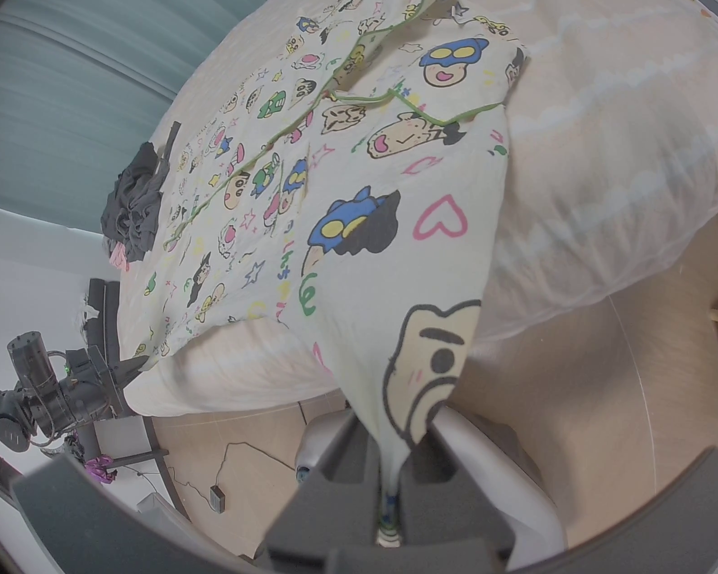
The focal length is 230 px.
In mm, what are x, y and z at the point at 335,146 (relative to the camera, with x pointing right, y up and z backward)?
(-20, 106, -161)

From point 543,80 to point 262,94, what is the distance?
1.169 ft

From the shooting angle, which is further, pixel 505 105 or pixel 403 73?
pixel 403 73

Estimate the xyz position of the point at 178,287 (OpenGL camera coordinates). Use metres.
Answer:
(-0.273, -0.004, -0.307)

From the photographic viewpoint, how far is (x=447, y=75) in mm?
119

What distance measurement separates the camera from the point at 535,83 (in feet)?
0.357

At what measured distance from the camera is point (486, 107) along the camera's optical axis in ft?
0.356

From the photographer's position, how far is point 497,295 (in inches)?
5.39

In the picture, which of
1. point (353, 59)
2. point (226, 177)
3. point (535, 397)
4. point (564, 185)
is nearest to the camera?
point (564, 185)

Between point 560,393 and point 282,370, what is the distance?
0.557 m

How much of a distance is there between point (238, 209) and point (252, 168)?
52 millimetres

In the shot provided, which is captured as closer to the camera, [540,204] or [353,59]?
[540,204]

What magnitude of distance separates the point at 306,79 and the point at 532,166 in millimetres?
260

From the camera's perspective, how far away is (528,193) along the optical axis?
11.8 cm

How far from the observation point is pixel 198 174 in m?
0.359

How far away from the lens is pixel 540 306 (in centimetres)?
13.1

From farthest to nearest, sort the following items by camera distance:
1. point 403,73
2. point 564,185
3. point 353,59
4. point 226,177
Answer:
point 226,177
point 353,59
point 403,73
point 564,185

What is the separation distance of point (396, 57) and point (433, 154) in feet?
0.501

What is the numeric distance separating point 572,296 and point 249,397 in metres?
0.373

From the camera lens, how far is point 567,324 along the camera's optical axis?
39.7cm

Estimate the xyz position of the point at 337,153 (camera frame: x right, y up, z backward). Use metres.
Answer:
(-0.018, 0.099, -0.158)

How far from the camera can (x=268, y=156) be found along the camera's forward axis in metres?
0.225

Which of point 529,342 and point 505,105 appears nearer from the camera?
point 505,105
